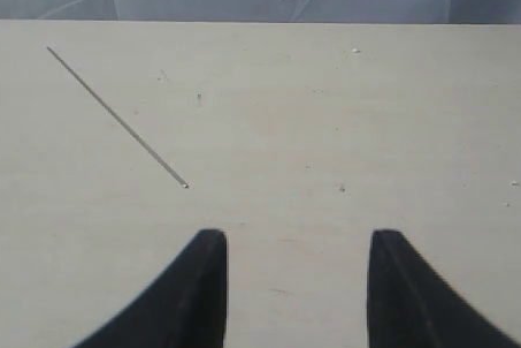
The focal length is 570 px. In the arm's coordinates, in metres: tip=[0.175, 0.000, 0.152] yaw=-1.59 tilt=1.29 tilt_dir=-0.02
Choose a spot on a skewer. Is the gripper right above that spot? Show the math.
Skewer: at (116, 115)
Going straight down, the gripper lands: below the image
Gap right in the image ≈ -0.158 m
Gap up in the image ≈ 0.324 m
Image right, in the arm's axes = (cos(yaw), sin(yaw)) = (cos(-1.59), sin(-1.59)) = (-0.019, -1.000)
Image up, in the arm's axes = (-sin(yaw), cos(yaw)) = (1.000, -0.019)
Move = gap right * image right + gap up * image up = -0.158 * (-0.019, -1.000) + 0.324 * (1.000, -0.019) = (0.327, 0.152) m
Goal = tip + move = (0.175, 0.000) + (0.327, 0.152) = (0.502, 0.152) m
Length of the move = sqrt(0.327^2 + 0.152^2) = 0.361 m
Lined up (within 0.02 m)? 0.361 >= 0.02, so no
